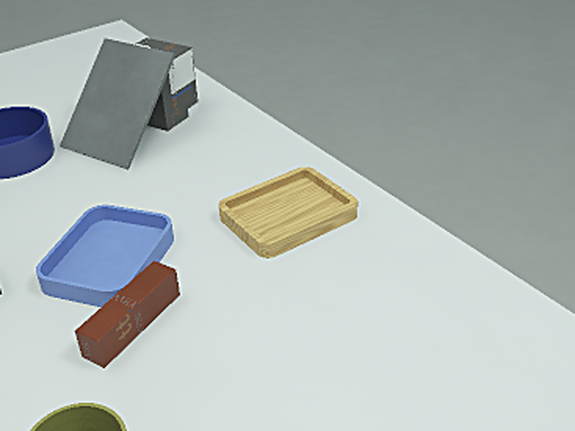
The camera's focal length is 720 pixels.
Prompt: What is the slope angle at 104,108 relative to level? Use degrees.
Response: 43°

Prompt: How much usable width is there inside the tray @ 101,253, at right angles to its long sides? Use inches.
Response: 3.0 inches

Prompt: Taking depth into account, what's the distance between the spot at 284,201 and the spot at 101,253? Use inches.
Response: 6.6 inches

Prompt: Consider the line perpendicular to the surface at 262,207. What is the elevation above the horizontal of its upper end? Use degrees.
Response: 90°

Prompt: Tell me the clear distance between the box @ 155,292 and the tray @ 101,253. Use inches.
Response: 0.3 inches

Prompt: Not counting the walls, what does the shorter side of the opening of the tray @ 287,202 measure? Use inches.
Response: 2.6 inches

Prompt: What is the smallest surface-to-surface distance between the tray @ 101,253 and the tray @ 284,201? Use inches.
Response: 1.8 inches

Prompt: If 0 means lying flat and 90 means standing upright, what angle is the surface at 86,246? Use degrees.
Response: 1°

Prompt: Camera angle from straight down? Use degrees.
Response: 54°

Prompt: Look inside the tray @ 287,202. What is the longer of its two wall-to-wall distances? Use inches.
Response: 3.5 inches

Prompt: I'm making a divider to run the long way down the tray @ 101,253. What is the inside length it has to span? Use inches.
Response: 3.8 inches

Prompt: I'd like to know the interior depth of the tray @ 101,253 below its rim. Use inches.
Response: 0.6 inches

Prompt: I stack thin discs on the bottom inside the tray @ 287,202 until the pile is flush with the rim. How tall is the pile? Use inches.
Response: 0.3 inches

